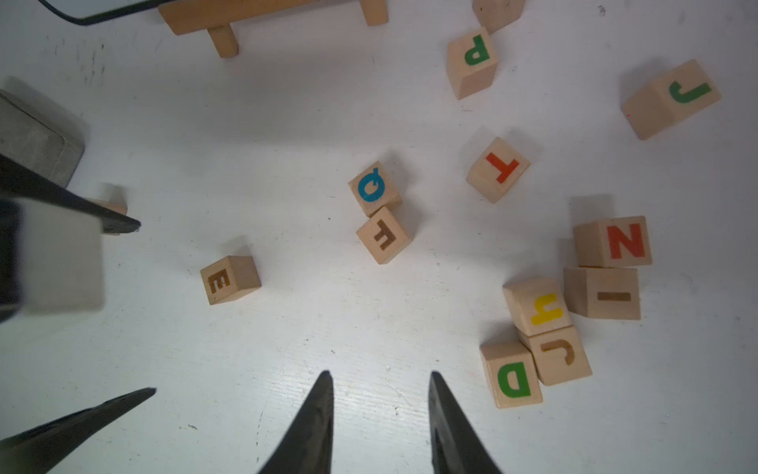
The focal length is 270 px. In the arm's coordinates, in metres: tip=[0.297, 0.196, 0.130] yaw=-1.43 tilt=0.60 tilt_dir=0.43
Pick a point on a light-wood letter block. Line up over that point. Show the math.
Light-wood letter block: pixel (506, 359)
Where the gripper would land: (411, 320)
Error right in the image ~ 0.065 m
Error up in the image ~ -0.015 m
Image right, in the arm's axes = (cos(yaw), sin(yaw)) = (cos(-1.43), sin(-1.43)) = (0.140, -0.990)
Image up, in the arm's axes = (-sin(yaw), cos(yaw)) = (0.990, 0.140)
Move = error right * image right + error up * image up = 0.065 * (0.140, -0.990) + (-0.015) * (0.990, 0.140) = (-0.006, -0.066) m
New position = tip + move = (0.297, 0.196) + (-0.006, -0.066) = (0.291, 0.130) m
Length of the move = sqrt((-0.006)**2 + (-0.066)**2) = 0.066 m
Lined up already (within 0.02 m)? 0.066 >= 0.02, so no
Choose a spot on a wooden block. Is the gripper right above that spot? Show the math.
Wooden block: pixel (683, 91)
Where the gripper would land: (411, 320)
Error right in the image ~ 0.177 m
Error up in the image ~ 0.147 m
Image right, in the arm's axes = (cos(yaw), sin(yaw)) = (cos(-1.43), sin(-1.43)) = (0.140, -0.990)
Image up, in the arm's axes = (-sin(yaw), cos(yaw)) = (0.990, 0.140)
Move = error right * image right + error up * image up = 0.177 * (0.140, -0.990) + 0.147 * (0.990, 0.140) = (0.170, -0.155) m
New position = tip + move = (0.297, 0.196) + (0.170, -0.155) = (0.467, 0.041) m
Length of the move = sqrt(0.170**2 + (-0.155)**2) = 0.230 m
Lined up (within 0.02 m)? 0.230 >= 0.02, so no
